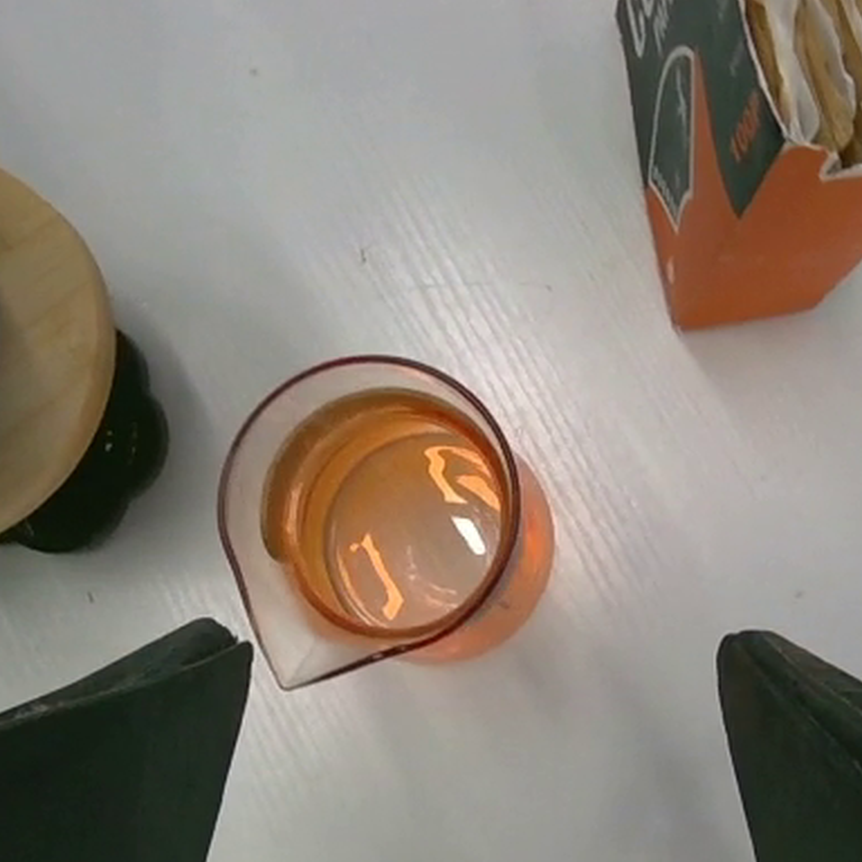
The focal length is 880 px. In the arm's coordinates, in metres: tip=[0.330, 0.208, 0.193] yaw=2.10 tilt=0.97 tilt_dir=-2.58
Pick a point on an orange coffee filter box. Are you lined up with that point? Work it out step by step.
Orange coffee filter box: pixel (798, 120)
Going straight down, the gripper lands at: (509, 626)
Gap right in the picture ≈ 0.074 m
Gap up in the picture ≈ 0.126 m
Picture right, in the arm's axes = (cos(yaw), sin(yaw)) = (cos(2.10), sin(2.10)) = (-0.505, 0.863)
Picture up, in the arm's axes = (-sin(yaw), cos(yaw)) = (-0.863, -0.505)
Move = gap right · picture right + gap up · picture up = 0.074 · (-0.505, 0.863) + 0.126 · (-0.863, -0.505) = (-0.146, 0.000) m
New position = tip + move = (0.330, 0.208) + (-0.146, 0.000) = (0.184, 0.208) m
Length of the move = √((-0.146)² + 0.000²) = 0.146 m
Lined up (within 0.02 m)? 0.146 ≥ 0.02, so no
